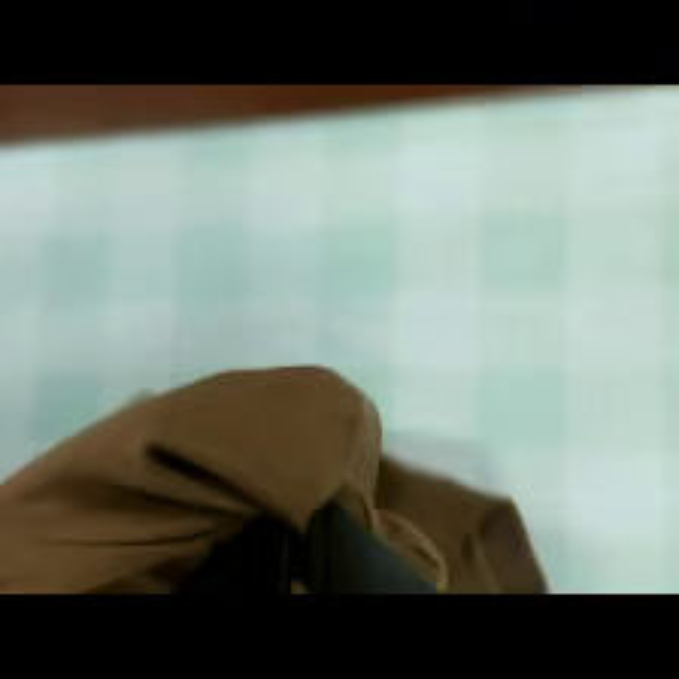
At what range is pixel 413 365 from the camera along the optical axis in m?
0.344

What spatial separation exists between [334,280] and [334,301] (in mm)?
11

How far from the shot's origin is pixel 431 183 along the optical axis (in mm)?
351

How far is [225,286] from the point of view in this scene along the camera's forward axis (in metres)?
0.373

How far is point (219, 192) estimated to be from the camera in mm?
379

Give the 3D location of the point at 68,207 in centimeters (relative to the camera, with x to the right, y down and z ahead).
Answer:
(-13.1, -9.9, 40.2)

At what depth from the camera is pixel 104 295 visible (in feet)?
1.284

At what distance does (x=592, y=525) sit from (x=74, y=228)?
0.314 metres

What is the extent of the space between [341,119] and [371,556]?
0.279 meters

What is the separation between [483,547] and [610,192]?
0.582 feet

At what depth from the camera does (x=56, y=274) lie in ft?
1.314

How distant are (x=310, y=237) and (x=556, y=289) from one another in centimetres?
12.5

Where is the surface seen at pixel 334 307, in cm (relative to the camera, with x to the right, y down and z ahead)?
(2.1, -3.6, 35.7)

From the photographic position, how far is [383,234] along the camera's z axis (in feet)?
1.164

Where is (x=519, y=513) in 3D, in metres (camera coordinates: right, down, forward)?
(0.103, 0.063, 0.320)

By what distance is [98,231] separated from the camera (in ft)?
1.300

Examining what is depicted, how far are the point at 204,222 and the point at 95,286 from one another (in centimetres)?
7.3

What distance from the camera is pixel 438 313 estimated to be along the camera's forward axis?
0.344 m
